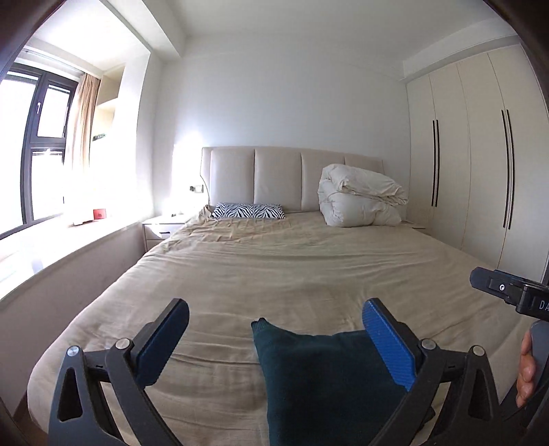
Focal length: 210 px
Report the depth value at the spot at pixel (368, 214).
~1406 mm.
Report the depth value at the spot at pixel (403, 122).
~1948 mm.
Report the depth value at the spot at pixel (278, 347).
~295 mm.
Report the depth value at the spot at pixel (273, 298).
~534 mm.
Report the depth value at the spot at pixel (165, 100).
~1996 mm.
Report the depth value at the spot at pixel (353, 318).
~443 mm.
